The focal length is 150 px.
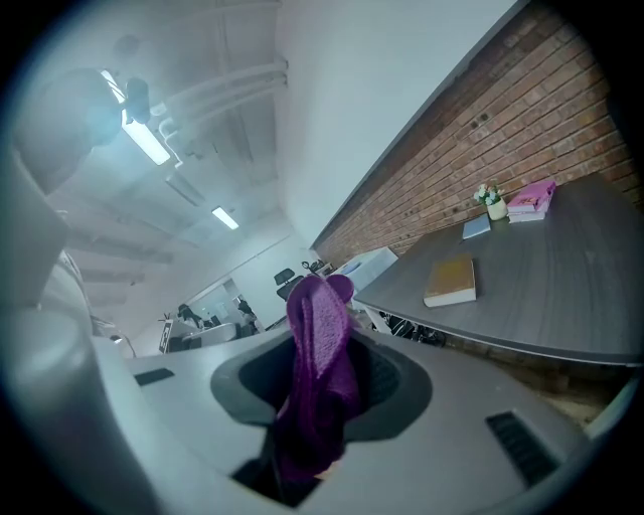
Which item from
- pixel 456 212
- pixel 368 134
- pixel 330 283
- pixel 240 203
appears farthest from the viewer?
pixel 240 203

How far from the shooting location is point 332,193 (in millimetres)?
1734

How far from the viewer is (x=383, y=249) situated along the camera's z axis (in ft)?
5.13

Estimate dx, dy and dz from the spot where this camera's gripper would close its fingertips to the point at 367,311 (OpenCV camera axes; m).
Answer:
(0.296, 0.295, 0.760)

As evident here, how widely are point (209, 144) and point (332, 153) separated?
151.0 centimetres

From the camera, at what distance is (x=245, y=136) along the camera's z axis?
1.80m

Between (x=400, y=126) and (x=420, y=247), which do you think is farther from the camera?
(x=420, y=247)

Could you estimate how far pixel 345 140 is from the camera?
1.07 meters

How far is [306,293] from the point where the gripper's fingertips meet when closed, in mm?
25

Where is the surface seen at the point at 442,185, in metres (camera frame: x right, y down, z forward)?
(0.784, -0.440, 0.771)

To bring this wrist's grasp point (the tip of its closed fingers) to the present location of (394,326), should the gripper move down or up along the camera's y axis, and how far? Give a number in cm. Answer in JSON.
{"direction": "down", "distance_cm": 59.4}

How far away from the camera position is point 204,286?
3.88 m

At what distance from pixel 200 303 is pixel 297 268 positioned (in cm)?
323.4

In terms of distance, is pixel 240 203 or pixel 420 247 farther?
pixel 240 203

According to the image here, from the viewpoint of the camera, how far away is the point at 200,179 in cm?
171.3

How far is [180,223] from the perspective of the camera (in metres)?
2.61

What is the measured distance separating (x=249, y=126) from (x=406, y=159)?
2.14 m

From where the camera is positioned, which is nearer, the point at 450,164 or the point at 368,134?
the point at 450,164

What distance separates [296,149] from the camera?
1815 mm

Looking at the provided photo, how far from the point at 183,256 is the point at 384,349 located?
18.705 ft

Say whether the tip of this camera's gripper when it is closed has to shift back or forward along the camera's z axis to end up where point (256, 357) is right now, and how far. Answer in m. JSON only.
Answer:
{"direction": "back", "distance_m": 0.046}

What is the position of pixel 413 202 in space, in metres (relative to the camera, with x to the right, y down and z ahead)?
(0.725, -0.401, 1.045)

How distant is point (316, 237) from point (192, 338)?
10.493 feet

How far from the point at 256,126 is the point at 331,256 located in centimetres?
296.1

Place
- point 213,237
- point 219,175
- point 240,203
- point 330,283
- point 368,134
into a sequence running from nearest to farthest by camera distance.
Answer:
point 330,283
point 368,134
point 219,175
point 240,203
point 213,237

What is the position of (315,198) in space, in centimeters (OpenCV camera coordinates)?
(-7.0, -84.5, 223.1)

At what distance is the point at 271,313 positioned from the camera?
412.1 centimetres
